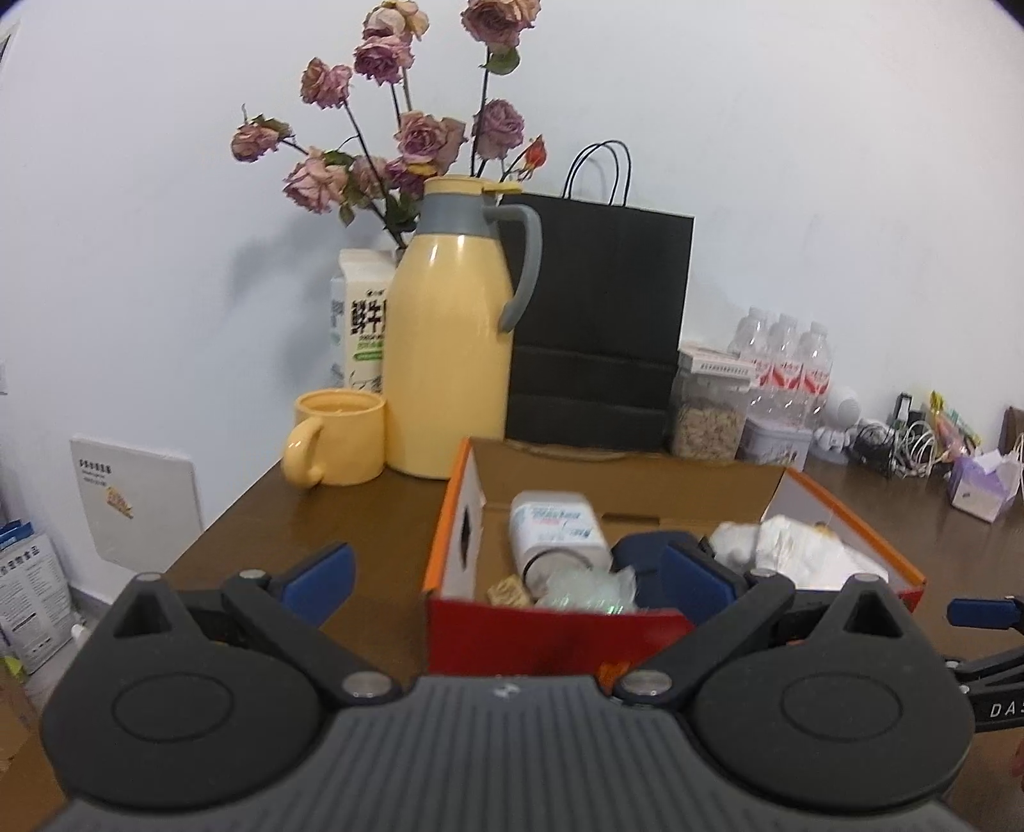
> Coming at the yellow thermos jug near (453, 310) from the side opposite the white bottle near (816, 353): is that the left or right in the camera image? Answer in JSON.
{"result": "left"}
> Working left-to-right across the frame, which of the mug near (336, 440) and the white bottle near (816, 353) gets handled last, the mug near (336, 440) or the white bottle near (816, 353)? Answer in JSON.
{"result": "the white bottle"}
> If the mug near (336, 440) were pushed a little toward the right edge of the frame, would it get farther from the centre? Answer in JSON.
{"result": "no"}
